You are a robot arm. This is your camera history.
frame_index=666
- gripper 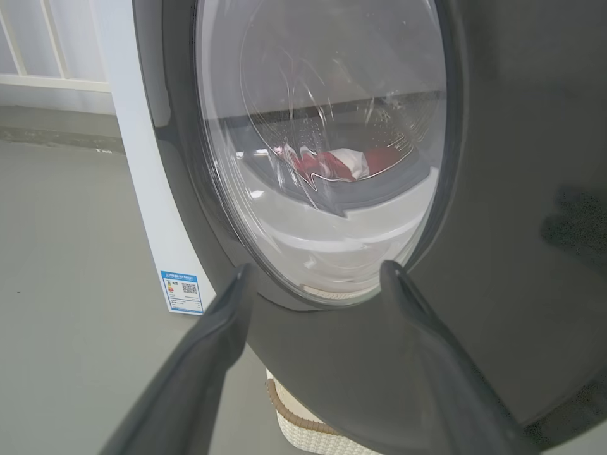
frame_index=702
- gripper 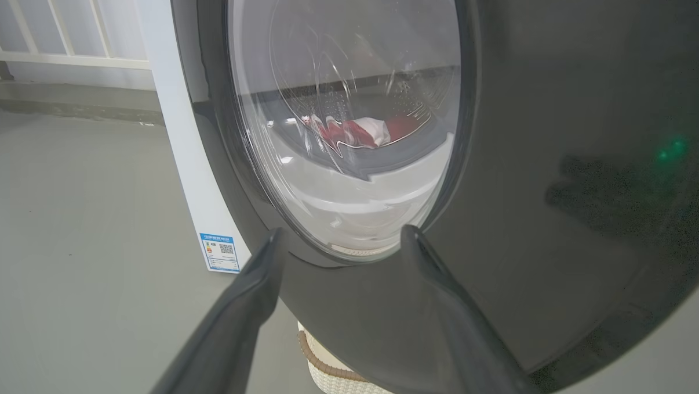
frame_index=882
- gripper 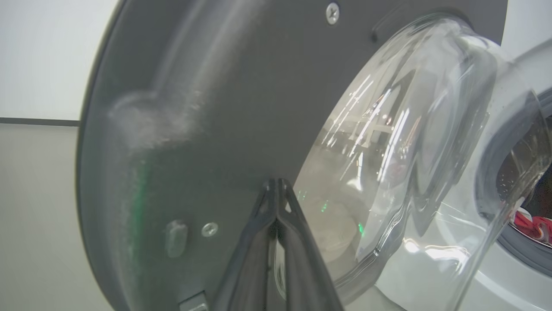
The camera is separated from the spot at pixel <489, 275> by 384 millimeters.
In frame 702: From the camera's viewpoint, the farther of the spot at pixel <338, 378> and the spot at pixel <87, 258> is the spot at pixel <87, 258>.
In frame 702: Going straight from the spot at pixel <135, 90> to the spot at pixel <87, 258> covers 982 millimeters.
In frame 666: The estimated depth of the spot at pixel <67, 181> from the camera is 1119 millimeters.
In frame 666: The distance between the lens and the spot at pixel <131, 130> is 449 millimeters.
